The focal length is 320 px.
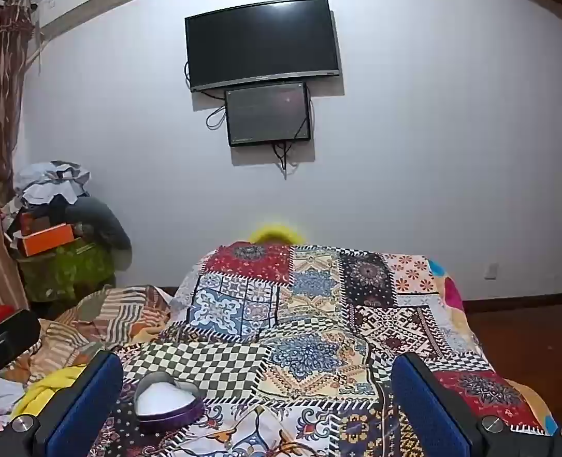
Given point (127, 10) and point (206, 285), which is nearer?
point (206, 285)

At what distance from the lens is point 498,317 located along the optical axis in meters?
1.54

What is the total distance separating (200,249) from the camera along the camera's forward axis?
1.73 meters

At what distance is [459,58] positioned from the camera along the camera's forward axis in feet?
4.30

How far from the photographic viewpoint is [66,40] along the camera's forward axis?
58.77 inches

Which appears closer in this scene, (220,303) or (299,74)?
(220,303)

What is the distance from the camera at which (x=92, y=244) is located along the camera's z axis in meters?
1.58

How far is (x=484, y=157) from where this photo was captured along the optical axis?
55.88 inches

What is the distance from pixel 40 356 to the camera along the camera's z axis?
0.70 m

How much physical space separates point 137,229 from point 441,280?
5.207ft

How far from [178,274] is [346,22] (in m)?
1.67

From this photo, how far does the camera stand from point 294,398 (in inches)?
15.13

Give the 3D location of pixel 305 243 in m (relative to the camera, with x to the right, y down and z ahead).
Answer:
(0.129, 0.075, 1.660)

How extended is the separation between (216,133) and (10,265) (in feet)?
4.55

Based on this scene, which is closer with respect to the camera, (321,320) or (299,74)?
(321,320)

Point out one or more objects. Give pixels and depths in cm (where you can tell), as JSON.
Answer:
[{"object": "wooden floor", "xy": [539, 354]}, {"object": "tin", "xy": [169, 403], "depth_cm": 37.4}]

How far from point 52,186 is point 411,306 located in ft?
5.67

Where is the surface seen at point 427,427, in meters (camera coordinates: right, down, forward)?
(0.048, 0.061, 0.079)
